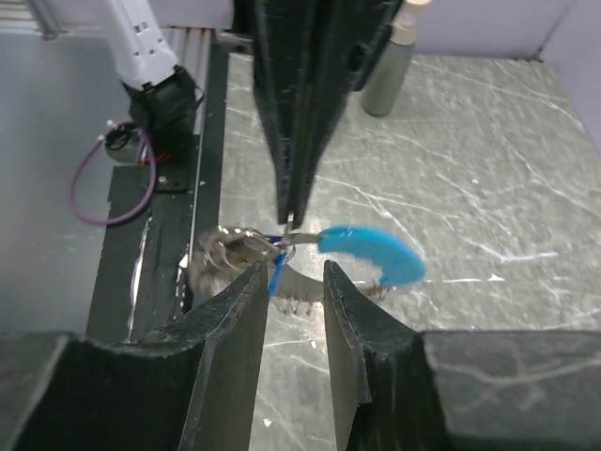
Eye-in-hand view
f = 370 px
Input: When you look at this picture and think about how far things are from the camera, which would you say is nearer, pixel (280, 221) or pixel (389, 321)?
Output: pixel (389, 321)
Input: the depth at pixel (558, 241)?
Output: ~600 mm
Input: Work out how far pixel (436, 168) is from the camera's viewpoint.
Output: ~646 mm
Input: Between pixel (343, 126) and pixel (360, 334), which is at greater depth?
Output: pixel (343, 126)
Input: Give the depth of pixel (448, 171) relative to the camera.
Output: ~647 mm
